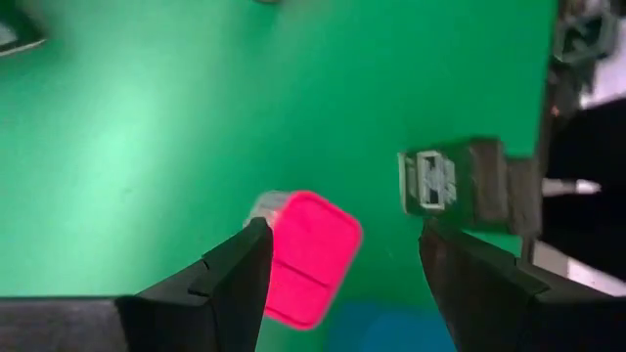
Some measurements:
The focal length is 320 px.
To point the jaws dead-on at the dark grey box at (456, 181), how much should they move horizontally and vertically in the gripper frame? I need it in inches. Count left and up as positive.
-3.5, -0.9

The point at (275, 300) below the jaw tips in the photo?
yes

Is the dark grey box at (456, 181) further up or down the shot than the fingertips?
up

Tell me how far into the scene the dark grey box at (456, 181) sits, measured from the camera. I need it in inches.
8.8

